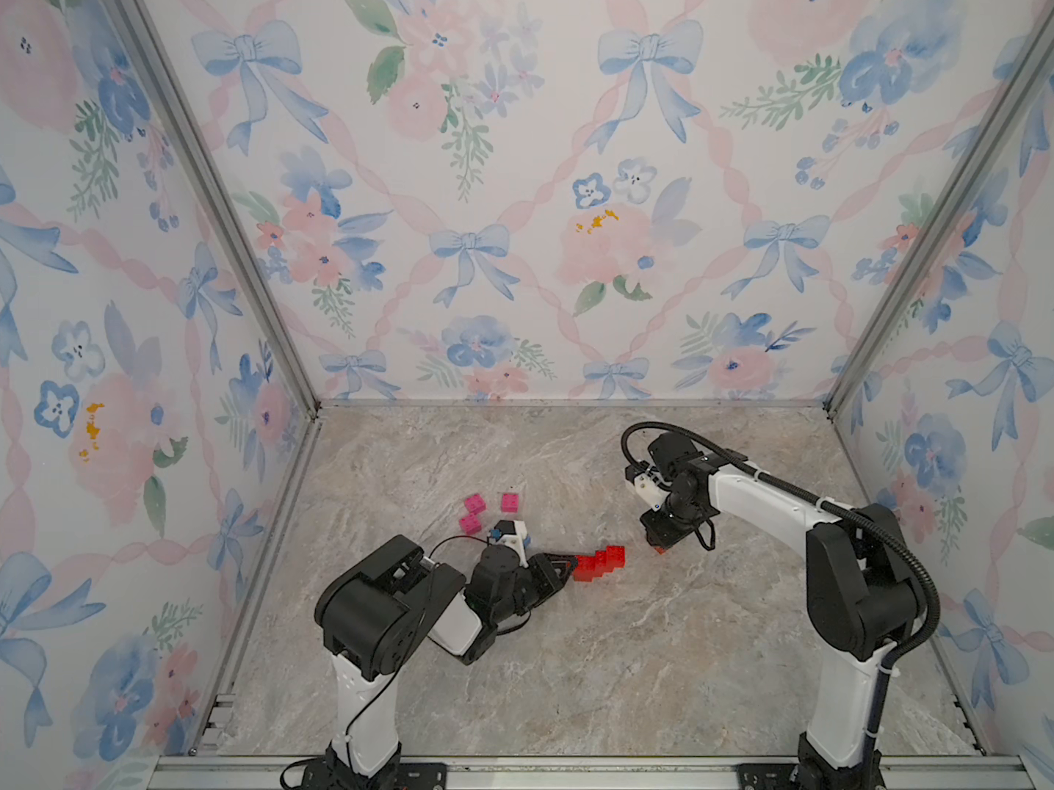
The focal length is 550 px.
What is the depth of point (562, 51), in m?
0.765
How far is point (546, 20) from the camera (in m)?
0.741
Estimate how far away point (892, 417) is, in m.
1.077
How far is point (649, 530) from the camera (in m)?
0.878
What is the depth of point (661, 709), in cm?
83.3
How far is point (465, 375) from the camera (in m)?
1.207
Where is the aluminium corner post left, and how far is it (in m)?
(132, 4), 0.692 m
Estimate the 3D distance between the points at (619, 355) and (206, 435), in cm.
78.6
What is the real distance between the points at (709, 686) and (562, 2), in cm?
99.1
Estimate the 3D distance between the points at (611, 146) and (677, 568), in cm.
70.8
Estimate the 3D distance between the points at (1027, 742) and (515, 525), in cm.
79.7
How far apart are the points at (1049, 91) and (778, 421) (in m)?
0.644
